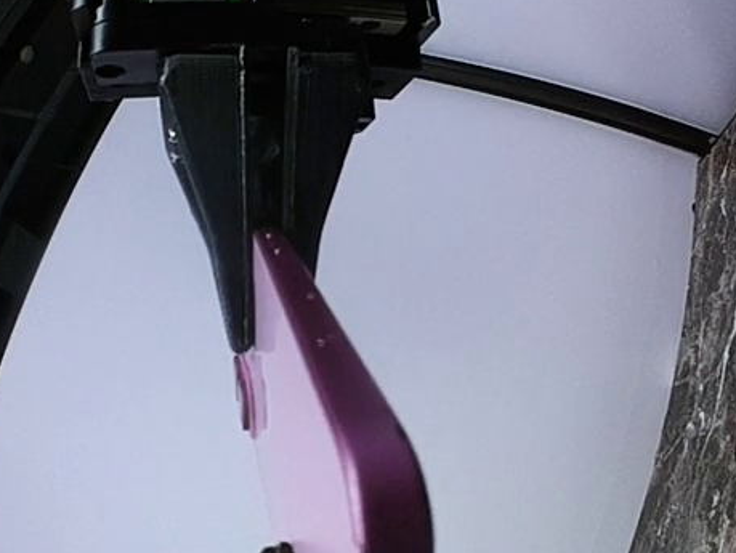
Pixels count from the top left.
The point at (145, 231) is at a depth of 78.0 cm.
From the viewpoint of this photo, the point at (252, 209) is 13.2 cm away.
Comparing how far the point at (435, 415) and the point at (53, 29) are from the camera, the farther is the point at (53, 29).
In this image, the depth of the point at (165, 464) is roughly 66.7 cm.
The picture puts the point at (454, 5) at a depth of 69.3 cm.
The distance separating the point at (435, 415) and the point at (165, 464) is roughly 35.8 cm.
